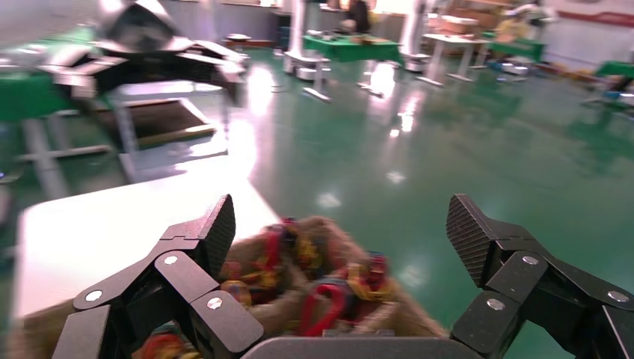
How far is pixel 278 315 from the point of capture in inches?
16.68

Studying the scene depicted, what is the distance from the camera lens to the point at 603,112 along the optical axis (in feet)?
14.25

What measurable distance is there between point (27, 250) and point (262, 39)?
17.342 ft

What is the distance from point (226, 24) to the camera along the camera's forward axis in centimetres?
499.6

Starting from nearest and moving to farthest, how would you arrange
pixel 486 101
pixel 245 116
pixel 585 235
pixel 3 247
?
pixel 3 247
pixel 585 235
pixel 245 116
pixel 486 101

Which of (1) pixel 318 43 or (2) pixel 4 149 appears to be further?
(1) pixel 318 43

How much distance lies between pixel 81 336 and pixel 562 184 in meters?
3.26

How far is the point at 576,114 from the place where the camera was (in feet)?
13.65

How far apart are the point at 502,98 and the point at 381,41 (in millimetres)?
1887

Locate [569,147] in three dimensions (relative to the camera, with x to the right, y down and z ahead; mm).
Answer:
(2516, -357, 3251)

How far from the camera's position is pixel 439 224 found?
209.9 cm

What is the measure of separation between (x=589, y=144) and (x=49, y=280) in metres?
4.34

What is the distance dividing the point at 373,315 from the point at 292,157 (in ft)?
7.64

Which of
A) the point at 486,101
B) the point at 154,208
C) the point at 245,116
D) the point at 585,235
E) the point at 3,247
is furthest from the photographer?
the point at 486,101

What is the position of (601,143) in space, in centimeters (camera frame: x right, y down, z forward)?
(299.9, -42.5, 343.2)

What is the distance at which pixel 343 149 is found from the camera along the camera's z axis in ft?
9.40

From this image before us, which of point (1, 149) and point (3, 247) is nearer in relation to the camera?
point (3, 247)

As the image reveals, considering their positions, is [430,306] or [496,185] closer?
[430,306]

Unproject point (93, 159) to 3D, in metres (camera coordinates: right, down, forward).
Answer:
(-1.546, -0.161, 2.210)

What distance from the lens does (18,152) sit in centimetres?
220.0

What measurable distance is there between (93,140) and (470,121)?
3.58m

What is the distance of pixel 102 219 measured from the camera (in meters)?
0.85

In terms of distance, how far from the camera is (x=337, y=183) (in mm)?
2416
